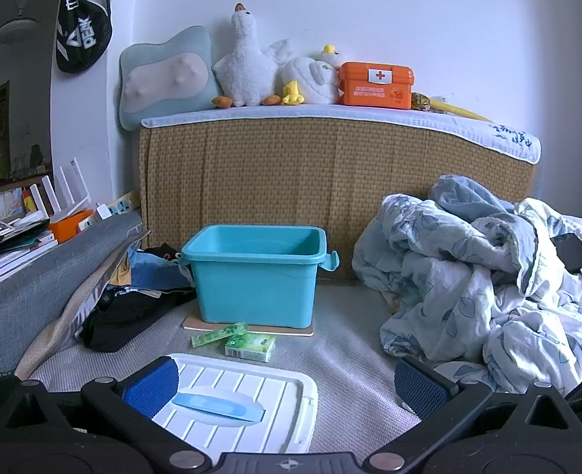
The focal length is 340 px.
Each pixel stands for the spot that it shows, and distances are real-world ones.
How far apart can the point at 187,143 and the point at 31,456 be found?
0.873 m

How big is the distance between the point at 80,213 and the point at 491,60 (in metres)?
1.332

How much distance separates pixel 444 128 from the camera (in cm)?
78.6

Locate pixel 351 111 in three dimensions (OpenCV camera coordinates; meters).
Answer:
(0.150, -0.317, 0.797)

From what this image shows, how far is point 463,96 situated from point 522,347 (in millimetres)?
845

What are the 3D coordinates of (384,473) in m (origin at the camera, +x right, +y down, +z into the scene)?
(0.017, 0.041, 0.048)

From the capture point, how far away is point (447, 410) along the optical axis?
67 mm

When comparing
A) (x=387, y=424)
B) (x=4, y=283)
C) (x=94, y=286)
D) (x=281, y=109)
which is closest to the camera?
(x=387, y=424)

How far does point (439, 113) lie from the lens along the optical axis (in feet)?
2.753

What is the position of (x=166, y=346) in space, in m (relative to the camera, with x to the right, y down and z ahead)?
(-0.222, 0.189, 0.548)

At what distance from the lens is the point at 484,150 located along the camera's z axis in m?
0.787

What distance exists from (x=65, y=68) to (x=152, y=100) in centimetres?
34.0

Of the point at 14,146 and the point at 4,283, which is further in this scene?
the point at 14,146

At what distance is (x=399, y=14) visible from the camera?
832 millimetres

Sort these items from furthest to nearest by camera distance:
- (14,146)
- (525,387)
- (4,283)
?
(14,146) > (4,283) > (525,387)

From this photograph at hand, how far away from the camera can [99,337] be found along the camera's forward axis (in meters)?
0.497

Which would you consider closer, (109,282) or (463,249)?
(463,249)

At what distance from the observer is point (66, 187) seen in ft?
2.844

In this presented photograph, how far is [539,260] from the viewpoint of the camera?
0.409 m

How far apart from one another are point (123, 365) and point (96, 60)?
0.859m

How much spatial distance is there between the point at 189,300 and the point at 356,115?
0.594 meters

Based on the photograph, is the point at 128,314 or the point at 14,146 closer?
the point at 128,314

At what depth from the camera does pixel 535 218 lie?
0.502 m
